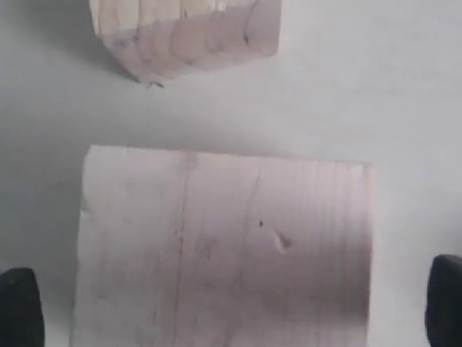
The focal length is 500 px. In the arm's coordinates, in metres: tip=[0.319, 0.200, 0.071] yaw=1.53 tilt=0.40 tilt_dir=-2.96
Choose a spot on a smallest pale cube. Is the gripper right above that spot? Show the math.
Smallest pale cube: pixel (182, 4)
Spot straight below the gripper: (234, 290)
Gap right in the picture ≈ -0.019 m
Gap up in the picture ≈ 0.083 m
Picture right, in the arm's axes = (cos(yaw), sin(yaw)) = (cos(1.53), sin(1.53)) = (0.041, 0.999)
Picture up, in the arm's axes = (-sin(yaw), cos(yaw)) = (-0.999, 0.041)
Move = gap right × picture right + gap up × picture up = -0.019 × (0.041, 0.999) + 0.083 × (-0.999, 0.041) = (-0.084, -0.016) m
Target = tip + move = (0.319, 0.200) + (-0.084, -0.016) = (0.235, 0.184) m
Distance to move = √((-0.084)² + (-0.016)²) = 0.086 m
Lined up (within 0.02 m)? 0.086 ≥ 0.02, so no
